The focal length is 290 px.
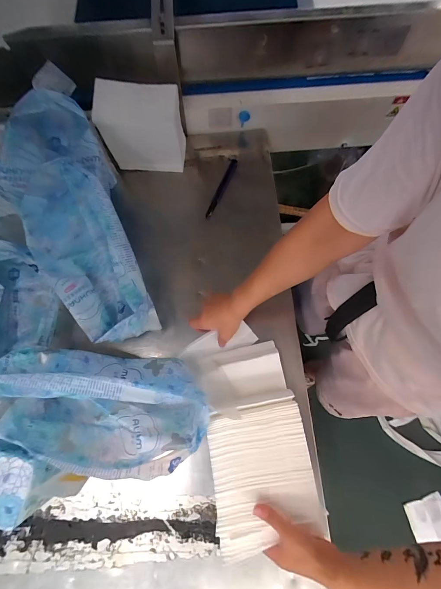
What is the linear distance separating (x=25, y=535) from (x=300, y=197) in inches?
59.47

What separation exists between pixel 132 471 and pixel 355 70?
94.7cm

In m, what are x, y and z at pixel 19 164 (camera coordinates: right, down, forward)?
(-0.356, -0.230, 0.501)

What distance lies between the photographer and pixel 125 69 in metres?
0.56

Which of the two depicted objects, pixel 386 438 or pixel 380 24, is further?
pixel 386 438

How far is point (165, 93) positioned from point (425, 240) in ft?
1.74

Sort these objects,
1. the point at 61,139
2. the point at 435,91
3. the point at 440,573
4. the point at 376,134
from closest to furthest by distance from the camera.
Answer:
1. the point at 435,91
2. the point at 440,573
3. the point at 61,139
4. the point at 376,134

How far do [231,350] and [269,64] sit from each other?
0.64 metres

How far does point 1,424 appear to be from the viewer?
16.80 inches

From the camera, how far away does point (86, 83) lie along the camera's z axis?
595mm

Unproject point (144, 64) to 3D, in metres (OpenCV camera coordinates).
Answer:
(-0.147, -0.440, 0.542)

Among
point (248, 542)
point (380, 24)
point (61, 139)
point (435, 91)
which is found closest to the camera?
point (435, 91)

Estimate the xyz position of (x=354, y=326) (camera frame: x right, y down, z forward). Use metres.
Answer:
(0.221, 0.052, 0.489)

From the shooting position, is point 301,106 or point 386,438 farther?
point 386,438

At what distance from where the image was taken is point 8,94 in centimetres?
59.5

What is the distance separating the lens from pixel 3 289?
0.60m

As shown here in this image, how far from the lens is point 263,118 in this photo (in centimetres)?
69.4

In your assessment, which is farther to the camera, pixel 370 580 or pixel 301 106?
pixel 301 106

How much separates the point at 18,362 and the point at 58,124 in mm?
417

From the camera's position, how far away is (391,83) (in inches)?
27.03

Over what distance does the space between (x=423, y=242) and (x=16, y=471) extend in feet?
1.85

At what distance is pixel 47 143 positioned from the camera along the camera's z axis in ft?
1.70

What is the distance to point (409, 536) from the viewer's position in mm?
1155
